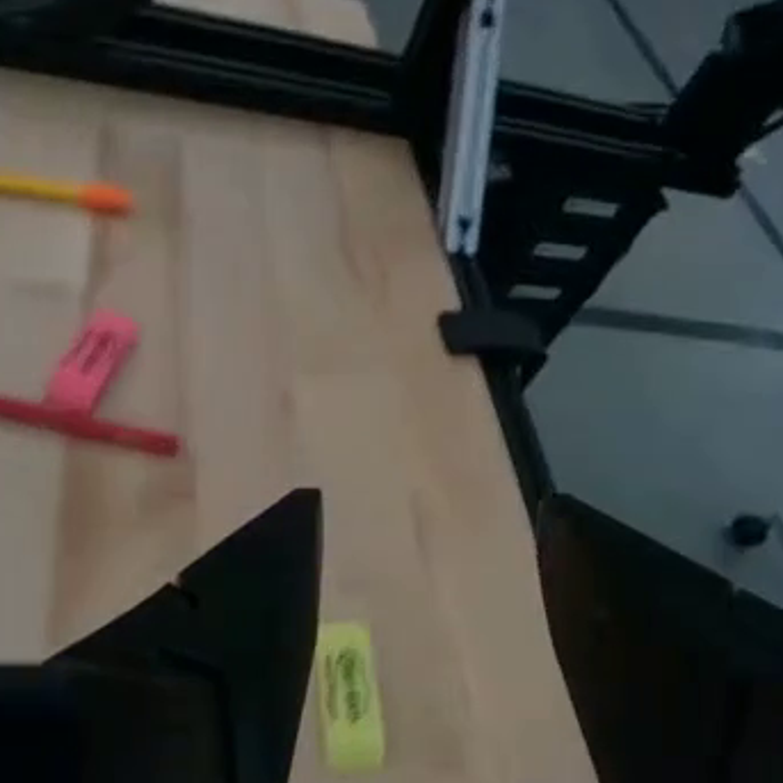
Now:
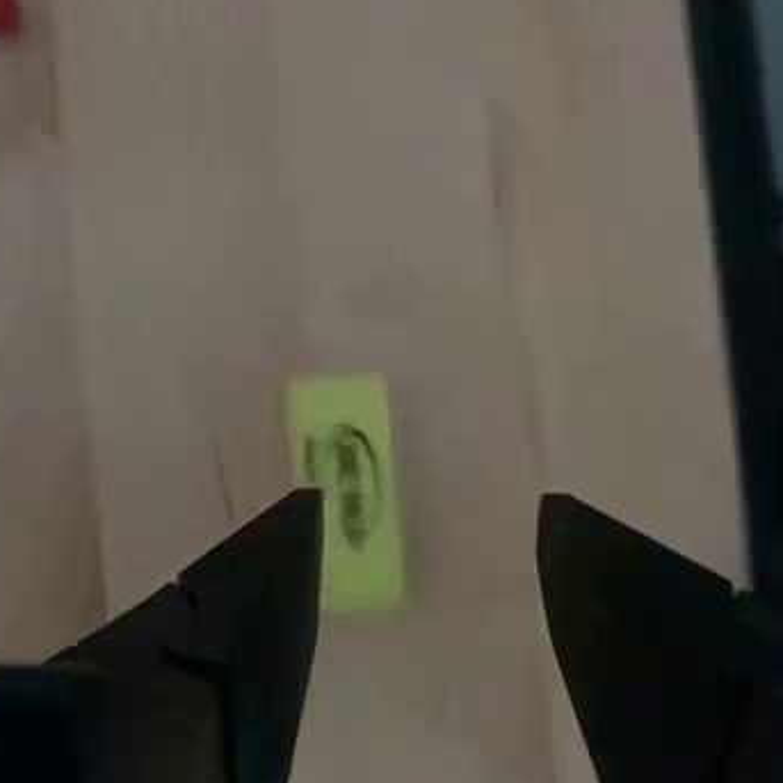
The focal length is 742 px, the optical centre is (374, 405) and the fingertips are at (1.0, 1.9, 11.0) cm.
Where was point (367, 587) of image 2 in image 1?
[360, 747]
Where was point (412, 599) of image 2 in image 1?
[389, 765]
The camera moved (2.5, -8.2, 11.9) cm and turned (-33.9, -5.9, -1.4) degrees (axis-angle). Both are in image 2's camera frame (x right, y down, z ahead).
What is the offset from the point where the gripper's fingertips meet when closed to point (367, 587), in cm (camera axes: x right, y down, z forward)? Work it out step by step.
Match in image 1: (360, 747)
Lens distortion: small
With the camera's turn undone = (360, 747) rotated by (33.9, 5.9, 1.4) degrees = (434, 286)
Shift in y = 286 - 587 = -301 px
Pixels from centre = 286 - 405 = -119 px
Depth = (focal length × move down - pixels from centre × move ahead) / shift = (742 × (-8.2) - (-119) × 11.9) / (-301) = (-6084.4 - (-1416.1)) / (-301) = -4668.3 / (-301) = 15.5 cm
Right of the camera = (x - centre x) × depth / focal length = (367 - 374) × 15.5 / 742 = -0.1 cm
Down from the camera = (y - centre y) × depth / focal length = (587 - 405) × 15.5 / 742 = 3.8 cm
From the fingertips = (right, down, depth) - fingertips = (-0.1, 3.8, 15.5) - (1.0, 1.9, 11.0) = (-1.1, 1.9, 4.5) cm
Between the fingers? no
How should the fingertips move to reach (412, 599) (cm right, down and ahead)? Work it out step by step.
Match in image 1: (389, 765)
Lens distortion: small
With the camera's turn undone = (389, 765) rotated by (33.9, 5.9, 1.4) degrees = (460, 302)
Shift in y = 302 - 599 = -297 px
Pixels from centre = 302 - 405 = -103 px
Depth = (focal length × move down - pixels from centre × move ahead) / shift = (742 × (-8.2) - (-103) × 11.9) / (-297) = (-6084.4 - (-1225.7)) / (-297) = -4858.7 / (-297) = 16.4 cm
Right of the camera = (x - centre x) × depth / focal length = (412 - 374) × 16.4 / 742 = 0.8 cm
Down from the camera = (y - centre y) × depth / focal length = (599 - 405) × 16.4 / 742 = 4.3 cm
From the fingertips = (right, down, depth) - fingertips = (0.8, 4.3, 16.4) - (1.0, 1.9, 11.0) = (-0.2, 2.4, 5.4) cm
Between the fingers? no
